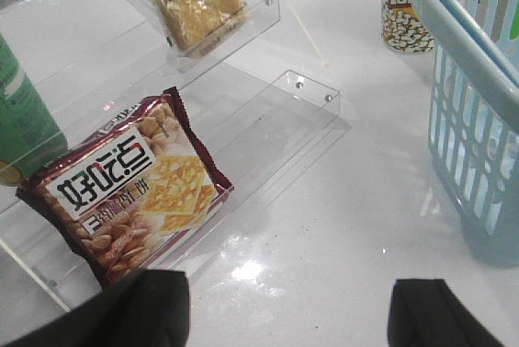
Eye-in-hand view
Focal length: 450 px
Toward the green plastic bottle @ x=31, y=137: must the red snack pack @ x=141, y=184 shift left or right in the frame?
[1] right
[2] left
[2]
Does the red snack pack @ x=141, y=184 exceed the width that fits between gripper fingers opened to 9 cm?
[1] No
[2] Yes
[2]
